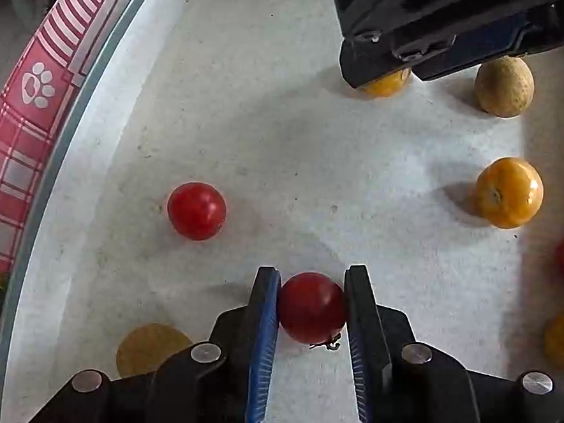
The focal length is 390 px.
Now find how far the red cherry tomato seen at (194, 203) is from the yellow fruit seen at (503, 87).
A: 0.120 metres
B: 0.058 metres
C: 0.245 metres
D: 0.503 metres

A

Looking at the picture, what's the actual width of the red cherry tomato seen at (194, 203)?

0.020 metres

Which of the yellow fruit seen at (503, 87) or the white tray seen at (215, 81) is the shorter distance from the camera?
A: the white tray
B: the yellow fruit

B

